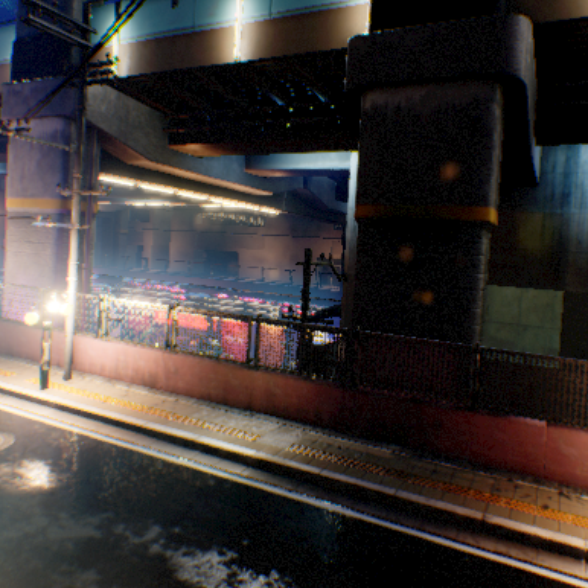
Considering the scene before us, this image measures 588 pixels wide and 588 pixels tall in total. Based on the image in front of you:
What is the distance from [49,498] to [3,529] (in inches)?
33.7

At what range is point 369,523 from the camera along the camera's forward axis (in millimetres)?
7570

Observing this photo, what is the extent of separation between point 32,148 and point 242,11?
358 inches

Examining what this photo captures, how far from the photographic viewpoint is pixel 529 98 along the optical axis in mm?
11316

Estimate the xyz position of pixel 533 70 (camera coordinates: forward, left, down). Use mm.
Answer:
(12013, -6322, -5876)

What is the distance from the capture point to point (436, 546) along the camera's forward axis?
702 centimetres

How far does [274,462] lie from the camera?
9124 mm

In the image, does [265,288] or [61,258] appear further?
[265,288]

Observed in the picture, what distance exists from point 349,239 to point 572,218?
9223 mm

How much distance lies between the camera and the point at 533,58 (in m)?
12.4

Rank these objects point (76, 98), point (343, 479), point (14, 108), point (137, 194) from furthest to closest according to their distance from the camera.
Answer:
point (137, 194) → point (14, 108) → point (76, 98) → point (343, 479)

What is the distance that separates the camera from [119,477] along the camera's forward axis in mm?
8794

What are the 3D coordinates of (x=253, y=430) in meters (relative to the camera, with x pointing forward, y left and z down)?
(10.62, 0.81, 2.85)

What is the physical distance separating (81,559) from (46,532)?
2.98 ft

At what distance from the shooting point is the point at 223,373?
1207 centimetres

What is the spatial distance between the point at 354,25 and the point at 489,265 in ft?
36.5

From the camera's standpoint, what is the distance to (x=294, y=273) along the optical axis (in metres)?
61.0

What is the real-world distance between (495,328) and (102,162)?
16.9 meters

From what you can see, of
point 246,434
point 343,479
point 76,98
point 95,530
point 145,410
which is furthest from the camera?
point 76,98

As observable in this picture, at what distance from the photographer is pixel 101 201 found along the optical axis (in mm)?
54041

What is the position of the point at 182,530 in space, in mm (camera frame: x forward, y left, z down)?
(7262, 1545, 3322)

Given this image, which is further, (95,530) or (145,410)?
(145,410)

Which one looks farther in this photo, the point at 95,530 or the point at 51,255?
the point at 51,255
